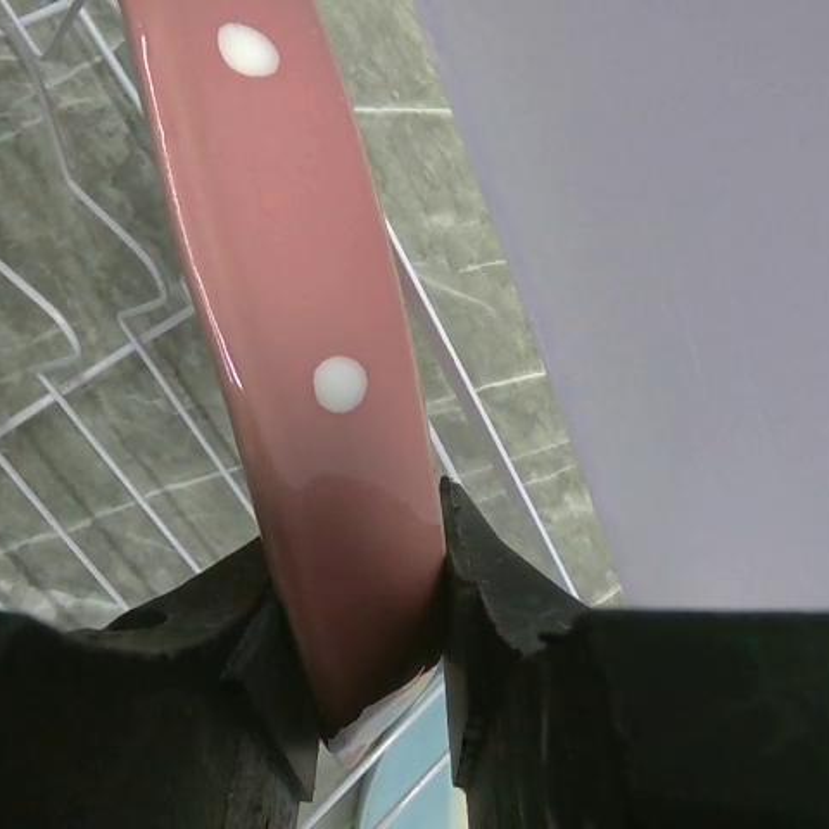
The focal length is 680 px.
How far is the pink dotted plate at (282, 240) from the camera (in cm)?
8.4
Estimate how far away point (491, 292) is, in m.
0.365
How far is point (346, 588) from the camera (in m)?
0.089
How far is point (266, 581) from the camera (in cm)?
8.8
